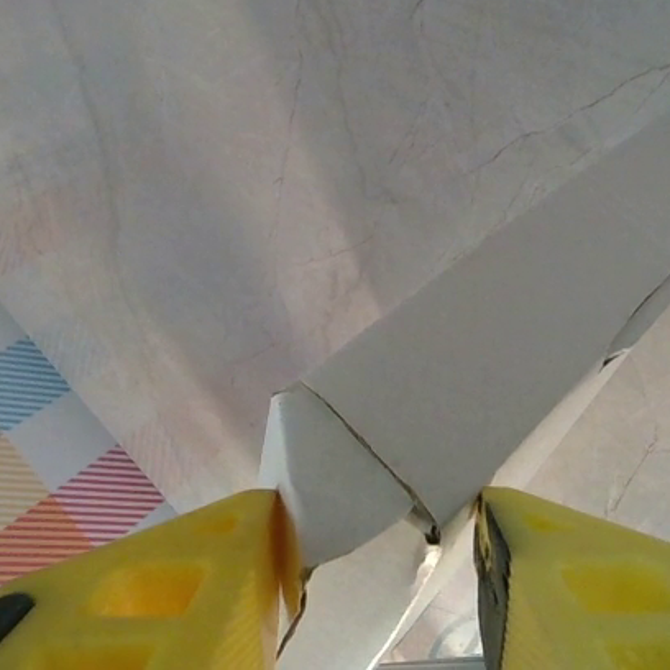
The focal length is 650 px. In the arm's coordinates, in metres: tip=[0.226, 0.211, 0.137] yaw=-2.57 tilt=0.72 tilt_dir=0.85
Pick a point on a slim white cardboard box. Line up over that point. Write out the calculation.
Slim white cardboard box: pixel (383, 447)
Where the gripper would land: (380, 521)
Error right in the picture ≈ -0.002 m
Error up in the picture ≈ 0.011 m
Picture right, in the arm's axes = (cos(yaw), sin(yaw)) = (cos(-2.57), sin(-2.57)) = (-0.841, -0.541)
Picture up, in the arm's axes = (-sin(yaw), cos(yaw)) = (0.541, -0.841)
Move = error right × picture right + error up × picture up = -0.002 × (-0.841, -0.541) + 0.011 × (0.541, -0.841) = (0.008, -0.008) m
New position = tip + move = (0.226, 0.211) + (0.008, -0.008) = (0.234, 0.203) m
Distance to move = √(0.008² + (-0.008)²) = 0.011 m
Lined up to begin with (within 0.02 m)? 0.011 < 0.02, so yes
